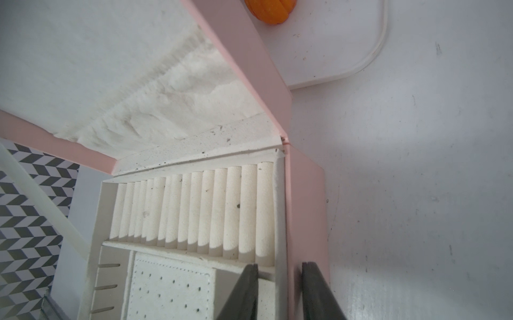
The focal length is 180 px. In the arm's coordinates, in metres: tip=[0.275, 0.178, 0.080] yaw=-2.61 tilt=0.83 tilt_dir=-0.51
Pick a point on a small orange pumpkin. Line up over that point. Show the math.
Small orange pumpkin: at (271, 11)
Where the gripper would land: (277, 270)
Gap right in the picture ≈ -0.029 m
Gap up in the picture ≈ 0.227 m
Picture right, in the arm's axes = (cos(yaw), sin(yaw)) = (cos(-2.61), sin(-2.61)) = (-0.862, -0.507)
Picture up, in the arm's axes = (-sin(yaw), cos(yaw)) = (0.507, -0.862)
Move = gap right × picture right + gap up × picture up = -0.029 × (-0.862, -0.507) + 0.227 × (0.507, -0.862) = (0.140, -0.181) m
Target = tip + move = (0.275, 0.178) + (0.140, -0.181) = (0.415, -0.003) m
Distance to move = √(0.140² + (-0.181)²) = 0.229 m
Lined up before the move (within 0.02 m)? 0.229 ≥ 0.02, so no
